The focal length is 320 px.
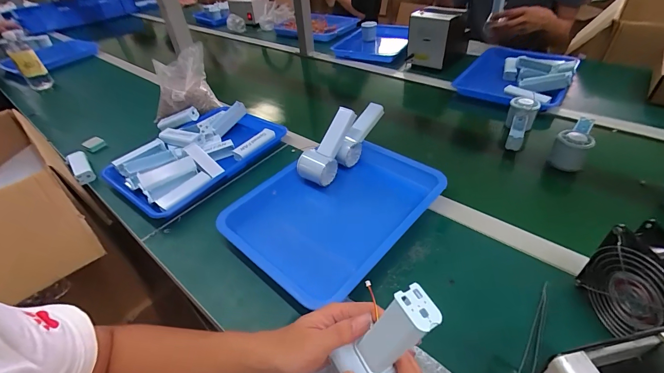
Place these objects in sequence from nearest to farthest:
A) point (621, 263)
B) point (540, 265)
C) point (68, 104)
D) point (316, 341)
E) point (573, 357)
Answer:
point (573, 357)
point (316, 341)
point (621, 263)
point (540, 265)
point (68, 104)

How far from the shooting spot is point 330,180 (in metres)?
0.60

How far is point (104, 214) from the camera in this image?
0.67 meters

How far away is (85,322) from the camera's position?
34.1 centimetres

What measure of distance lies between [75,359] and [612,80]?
1299 mm

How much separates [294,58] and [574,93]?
95.0cm

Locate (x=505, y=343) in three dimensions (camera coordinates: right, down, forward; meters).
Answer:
(0.202, 0.183, 0.372)

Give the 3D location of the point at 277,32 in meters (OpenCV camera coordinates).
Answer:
(-0.241, -0.680, 1.410)

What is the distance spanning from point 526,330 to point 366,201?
0.31 m

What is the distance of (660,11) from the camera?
3.751ft

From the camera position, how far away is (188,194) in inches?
23.65

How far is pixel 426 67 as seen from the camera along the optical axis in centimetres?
95.8

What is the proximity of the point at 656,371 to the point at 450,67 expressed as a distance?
0.95m

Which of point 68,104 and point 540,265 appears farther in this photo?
point 68,104

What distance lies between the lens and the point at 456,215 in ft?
1.73

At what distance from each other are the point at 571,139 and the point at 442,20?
1.654ft

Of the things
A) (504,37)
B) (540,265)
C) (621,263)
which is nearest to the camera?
(621,263)

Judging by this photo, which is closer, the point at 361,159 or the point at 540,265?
the point at 540,265

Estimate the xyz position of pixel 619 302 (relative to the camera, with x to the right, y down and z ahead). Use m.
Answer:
(0.316, 0.127, 0.352)

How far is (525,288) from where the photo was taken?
415 millimetres

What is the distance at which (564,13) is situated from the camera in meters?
1.06

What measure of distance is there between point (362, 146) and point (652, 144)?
599 mm

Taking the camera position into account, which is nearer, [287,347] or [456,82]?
[287,347]
